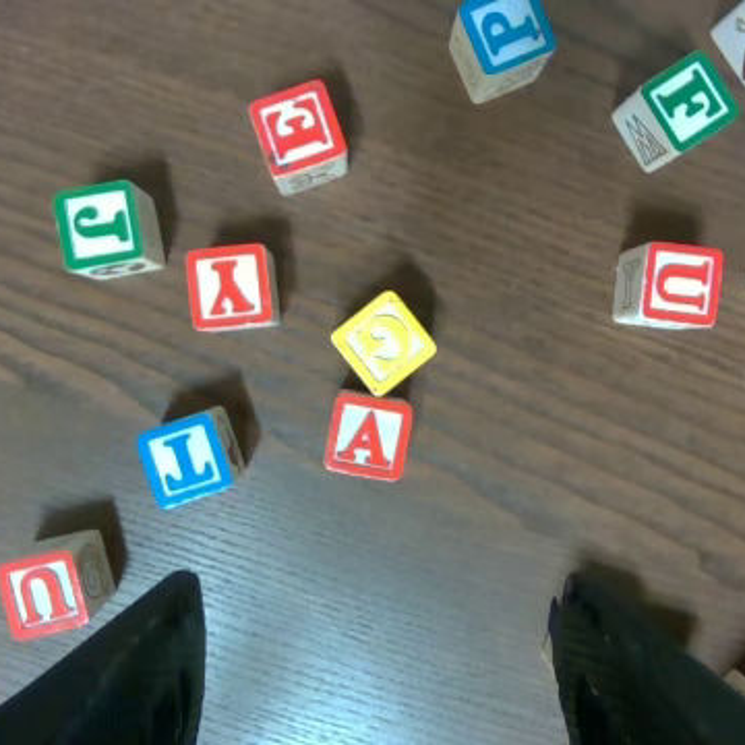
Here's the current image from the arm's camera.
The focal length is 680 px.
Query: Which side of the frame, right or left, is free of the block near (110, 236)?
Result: right
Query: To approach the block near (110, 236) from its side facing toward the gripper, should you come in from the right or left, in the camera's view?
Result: right
